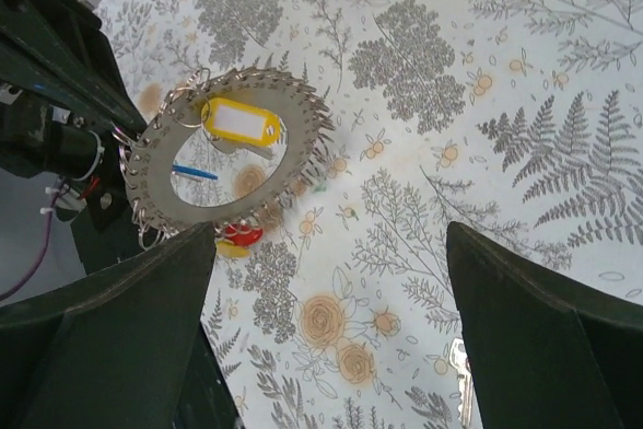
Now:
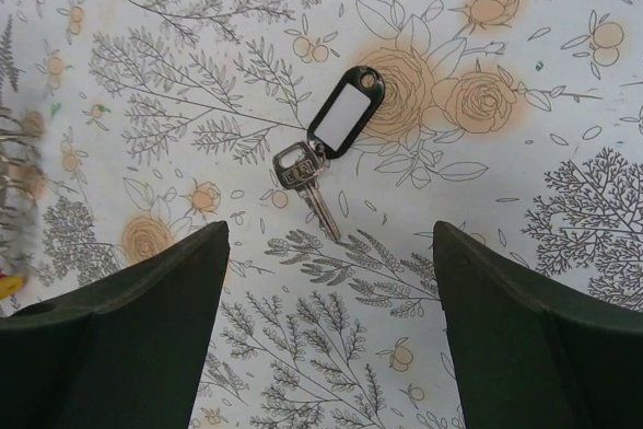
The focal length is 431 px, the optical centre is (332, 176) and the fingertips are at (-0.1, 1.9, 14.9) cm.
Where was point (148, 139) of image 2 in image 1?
[372, 257]
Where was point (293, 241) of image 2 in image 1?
[432, 401]
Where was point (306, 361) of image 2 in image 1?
out of view
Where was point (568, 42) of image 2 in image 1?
out of view
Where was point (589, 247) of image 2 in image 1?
out of view
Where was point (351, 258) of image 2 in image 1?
out of view
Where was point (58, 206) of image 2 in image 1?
[277, 246]
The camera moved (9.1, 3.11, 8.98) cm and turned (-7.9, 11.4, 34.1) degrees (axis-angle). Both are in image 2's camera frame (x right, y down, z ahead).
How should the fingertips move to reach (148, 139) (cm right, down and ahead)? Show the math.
Match in image 1: (372, 257)
Lens distortion: small
Corrected for the turn = (372, 257) rotated by (7.9, -11.4, -34.1) degrees = (312, 189)
Disparity in x = 312 - 148 = 164 px
Pixels from centre = 312 - 332 = -20 px
Depth = (focal length · move right - pixels from centre · move ahead) / disparity = (431 · 9.1 - (-20) · 8.98) / 164 = (3922.1 - (-179.6)) / 164 = 4101.7 / 164 = 25.0 cm
Right of the camera = (x - centre x) · depth / focal length = (148 - 332) · 25.0 / 431 = -10.7 cm
Down from the camera = (y - centre y) · depth / focal length = (139 - 176) · 25.0 / 431 = -2.1 cm
Offset = (right, down, depth) - fingertips = (-10.7, -2.1, 25.0) - (-0.1, 1.9, 14.9) = (-10.6, -4.0, 10.1) cm
Is that point where the fingertips would close? no
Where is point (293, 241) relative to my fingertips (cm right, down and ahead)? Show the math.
Match in image 1: (432, 401)
Lens distortion: small
Corrected for the turn = (432, 401) rotated by (7.9, -11.4, -34.1) degrees = (428, 264)
Disparity in x = 428 - 293 = 135 px
Pixels from centre = 428 - 332 = 96 px
Depth = (focal length · move right - pixels from centre · move ahead) / disparity = (431 · 9.1 - 96 · 8.98) / 135 = (3922.1 - 862.08) / 135 = 3060.02 / 135 = 22.7 cm
Right of the camera = (x - centre x) · depth / focal length = (293 - 332) · 22.7 / 431 = -2.1 cm
Down from the camera = (y - centre y) · depth / focal length = (241 - 176) · 22.7 / 431 = 3.4 cm
Offset = (right, down, depth) - fingertips = (-2.1, 3.4, 22.7) - (-0.1, 1.9, 14.9) = (-2.0, 1.5, 7.8) cm
Is that point where the fingertips would close? no
